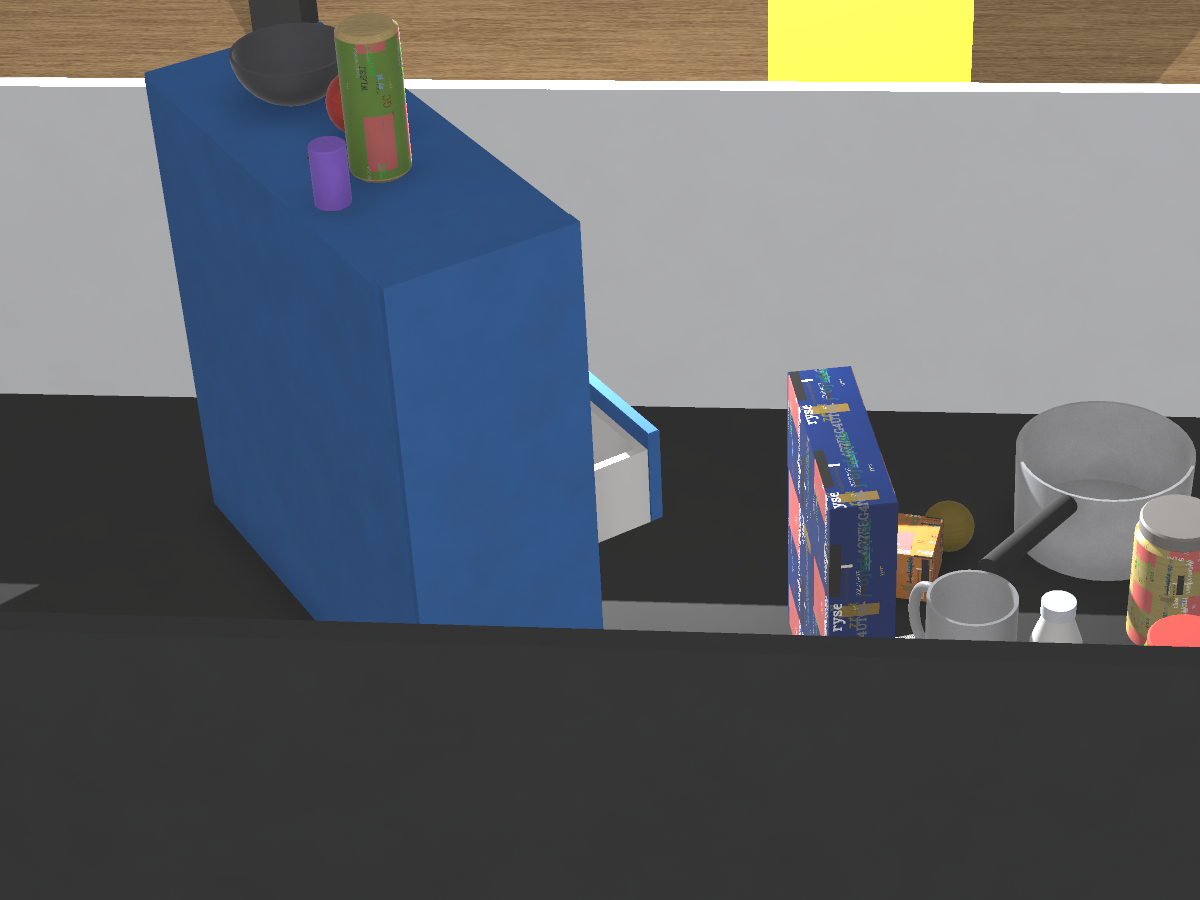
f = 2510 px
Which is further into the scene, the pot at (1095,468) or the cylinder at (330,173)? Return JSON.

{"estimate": "pot"}

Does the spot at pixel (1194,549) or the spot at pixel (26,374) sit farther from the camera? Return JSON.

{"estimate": "spot at pixel (26,374)"}

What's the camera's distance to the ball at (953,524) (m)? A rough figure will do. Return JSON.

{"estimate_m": 2.4}

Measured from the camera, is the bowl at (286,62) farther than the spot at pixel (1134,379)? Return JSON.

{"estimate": false}

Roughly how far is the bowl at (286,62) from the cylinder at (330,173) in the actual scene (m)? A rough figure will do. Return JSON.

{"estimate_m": 0.3}

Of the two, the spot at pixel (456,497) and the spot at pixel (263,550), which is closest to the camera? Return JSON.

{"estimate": "spot at pixel (456,497)"}

